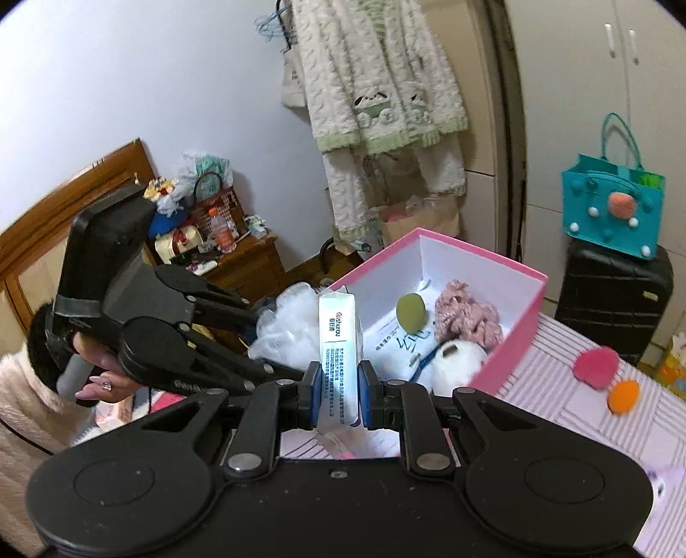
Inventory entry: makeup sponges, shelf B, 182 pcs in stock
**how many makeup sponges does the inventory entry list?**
The entry lists 182 pcs of makeup sponges.

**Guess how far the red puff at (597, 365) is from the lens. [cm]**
26.7

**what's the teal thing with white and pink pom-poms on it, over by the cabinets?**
It's a teal handbag with a looped handle.

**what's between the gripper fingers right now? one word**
Box

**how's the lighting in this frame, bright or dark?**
Bright and fairly even

